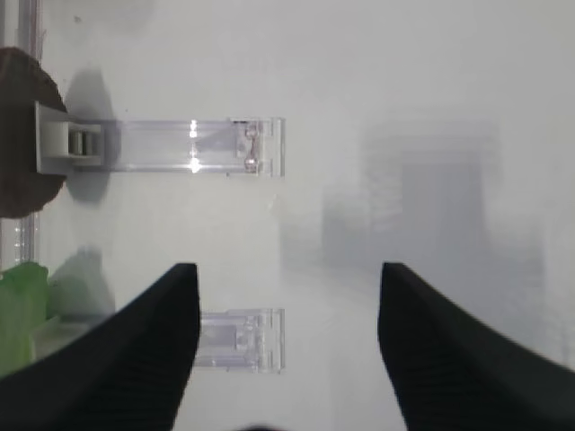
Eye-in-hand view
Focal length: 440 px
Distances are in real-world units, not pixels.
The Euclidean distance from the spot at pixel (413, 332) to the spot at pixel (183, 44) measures 25.3 centimeters.
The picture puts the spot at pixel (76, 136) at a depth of 26.2 centimeters.
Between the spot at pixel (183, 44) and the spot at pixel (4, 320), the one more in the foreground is the spot at pixel (4, 320).
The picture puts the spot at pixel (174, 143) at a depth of 29.0 centimeters.
